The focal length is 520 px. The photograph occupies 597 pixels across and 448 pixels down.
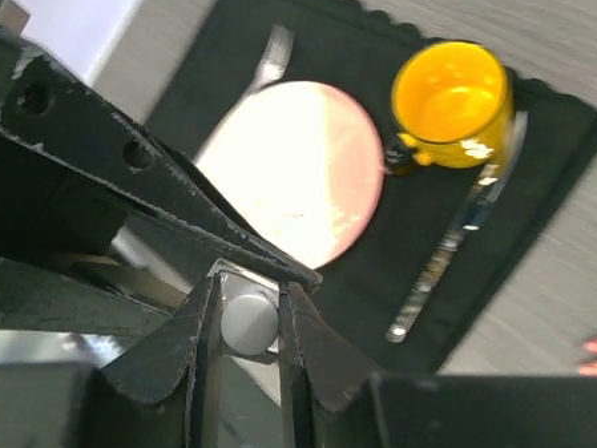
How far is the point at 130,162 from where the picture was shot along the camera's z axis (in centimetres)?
14.4

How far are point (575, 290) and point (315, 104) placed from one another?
0.301 m

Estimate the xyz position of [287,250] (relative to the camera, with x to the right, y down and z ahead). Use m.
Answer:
(-0.012, 0.028, 0.544)

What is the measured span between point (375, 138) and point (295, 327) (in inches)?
17.10

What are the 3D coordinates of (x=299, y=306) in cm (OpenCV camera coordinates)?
(0.0, 1.9, 12.1)

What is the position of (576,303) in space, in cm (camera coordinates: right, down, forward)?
(22.7, 6.5, 43.9)

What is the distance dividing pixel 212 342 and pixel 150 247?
56.0cm

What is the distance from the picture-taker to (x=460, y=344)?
1.541ft

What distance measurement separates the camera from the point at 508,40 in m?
0.499

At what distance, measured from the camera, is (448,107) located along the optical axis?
49.3 cm

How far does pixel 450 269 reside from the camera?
47.7 centimetres

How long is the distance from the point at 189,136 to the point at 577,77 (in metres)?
0.413

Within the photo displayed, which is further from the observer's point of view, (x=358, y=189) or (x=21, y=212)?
(x=358, y=189)

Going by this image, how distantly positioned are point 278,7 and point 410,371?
42.9 cm

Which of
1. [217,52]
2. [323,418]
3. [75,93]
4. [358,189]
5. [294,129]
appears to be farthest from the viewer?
[217,52]

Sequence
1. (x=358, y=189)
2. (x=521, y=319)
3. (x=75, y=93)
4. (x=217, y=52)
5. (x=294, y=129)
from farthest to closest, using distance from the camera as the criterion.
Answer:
(x=217, y=52), (x=294, y=129), (x=358, y=189), (x=521, y=319), (x=75, y=93)

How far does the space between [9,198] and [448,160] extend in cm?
39.4

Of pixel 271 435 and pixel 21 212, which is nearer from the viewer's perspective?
pixel 21 212

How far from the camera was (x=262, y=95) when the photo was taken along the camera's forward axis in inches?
23.21

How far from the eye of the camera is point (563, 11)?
48.3 cm

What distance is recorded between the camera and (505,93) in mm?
410

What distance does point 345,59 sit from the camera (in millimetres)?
561

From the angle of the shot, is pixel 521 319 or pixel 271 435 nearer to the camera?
pixel 521 319
